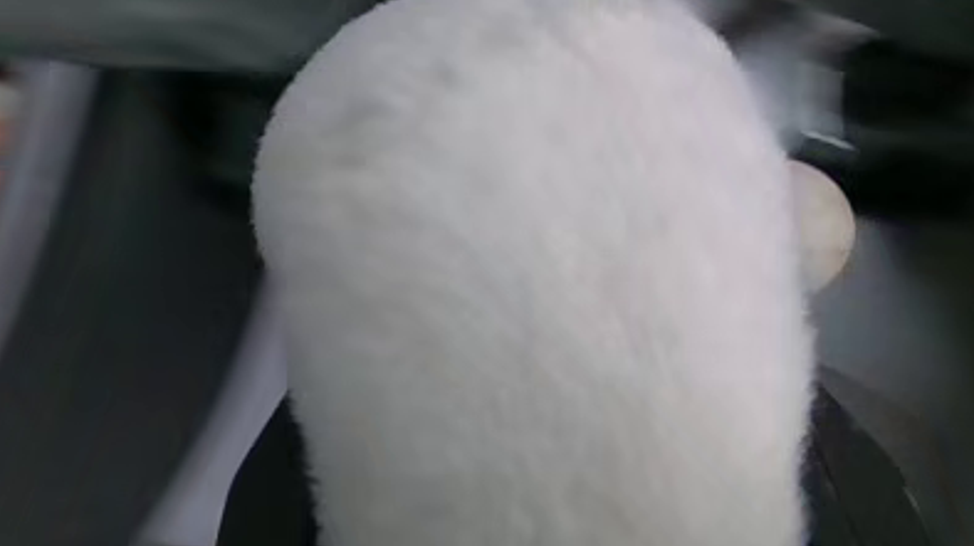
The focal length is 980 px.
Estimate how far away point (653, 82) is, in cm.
6.3
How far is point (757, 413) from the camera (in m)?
0.062
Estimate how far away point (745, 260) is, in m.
0.063
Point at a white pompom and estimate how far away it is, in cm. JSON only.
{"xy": [535, 290], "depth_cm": 5.8}
